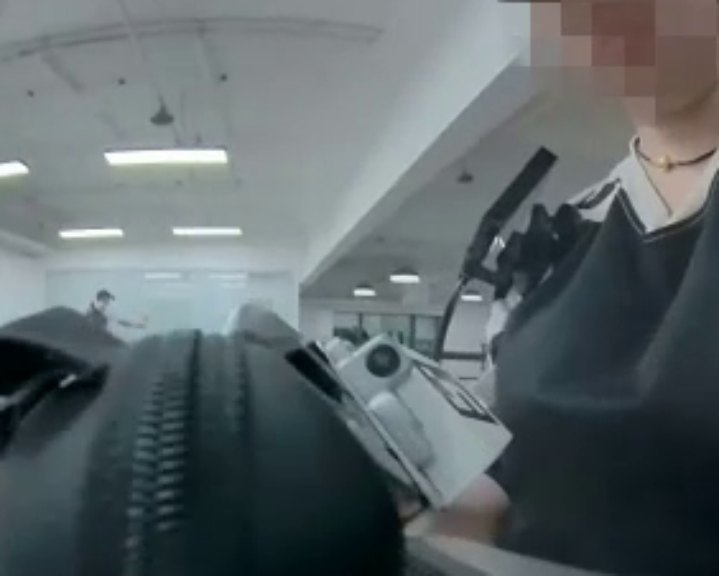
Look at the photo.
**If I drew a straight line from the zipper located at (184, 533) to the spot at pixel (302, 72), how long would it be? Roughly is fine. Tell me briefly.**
3.5 metres

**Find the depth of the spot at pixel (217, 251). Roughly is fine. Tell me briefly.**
Close to 5.1 metres.

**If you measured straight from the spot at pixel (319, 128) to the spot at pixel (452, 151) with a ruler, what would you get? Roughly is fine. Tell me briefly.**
Just about 1.9 metres.

